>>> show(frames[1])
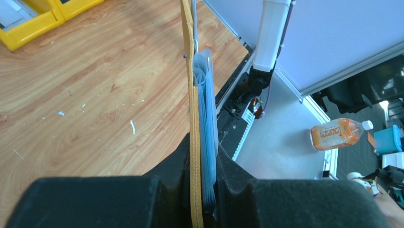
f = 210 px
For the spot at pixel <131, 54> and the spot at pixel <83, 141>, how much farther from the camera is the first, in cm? 12.5cm
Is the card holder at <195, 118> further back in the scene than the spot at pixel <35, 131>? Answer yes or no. no
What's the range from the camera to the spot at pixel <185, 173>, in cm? 8.6cm
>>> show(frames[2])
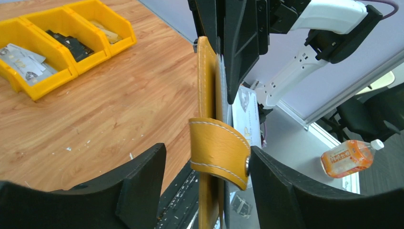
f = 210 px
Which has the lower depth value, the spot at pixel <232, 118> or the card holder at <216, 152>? the card holder at <216, 152>
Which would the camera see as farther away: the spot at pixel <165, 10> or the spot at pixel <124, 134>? the spot at pixel <165, 10>
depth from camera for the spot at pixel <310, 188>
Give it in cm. 6.4cm
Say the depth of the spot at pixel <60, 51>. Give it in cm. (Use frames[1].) 42.9cm
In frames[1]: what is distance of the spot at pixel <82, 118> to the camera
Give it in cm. 40.9cm
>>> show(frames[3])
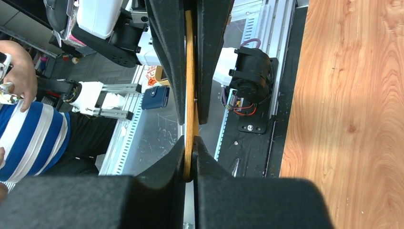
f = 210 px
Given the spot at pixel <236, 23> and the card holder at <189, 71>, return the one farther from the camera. the spot at pixel <236, 23>
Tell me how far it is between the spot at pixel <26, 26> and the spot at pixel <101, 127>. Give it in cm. 356.9cm
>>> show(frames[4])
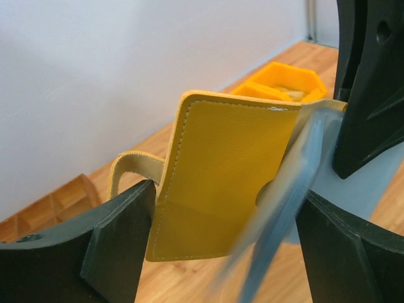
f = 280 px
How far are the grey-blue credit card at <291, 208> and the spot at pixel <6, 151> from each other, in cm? 73.2cm
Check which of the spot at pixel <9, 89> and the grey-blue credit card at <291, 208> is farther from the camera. the spot at pixel <9, 89>
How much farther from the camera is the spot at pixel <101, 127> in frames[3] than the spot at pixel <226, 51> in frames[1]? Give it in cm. 27.5cm
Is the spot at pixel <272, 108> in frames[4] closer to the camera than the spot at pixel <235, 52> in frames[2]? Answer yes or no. yes
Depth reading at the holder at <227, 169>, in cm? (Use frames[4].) 12.5cm
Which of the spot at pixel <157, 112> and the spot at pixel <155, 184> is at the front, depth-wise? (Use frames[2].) the spot at pixel <155, 184>
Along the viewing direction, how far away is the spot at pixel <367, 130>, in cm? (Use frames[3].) 37.1cm
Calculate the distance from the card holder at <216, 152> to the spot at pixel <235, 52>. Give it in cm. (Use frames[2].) 8.4cm
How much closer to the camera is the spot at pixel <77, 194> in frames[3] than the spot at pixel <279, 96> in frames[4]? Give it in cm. 62.5cm
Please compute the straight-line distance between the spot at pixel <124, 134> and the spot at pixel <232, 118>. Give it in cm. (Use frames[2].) 42.9cm
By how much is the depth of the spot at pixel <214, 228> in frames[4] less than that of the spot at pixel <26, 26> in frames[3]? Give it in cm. 315.0cm
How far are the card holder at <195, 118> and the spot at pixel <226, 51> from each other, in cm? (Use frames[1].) 69.3cm
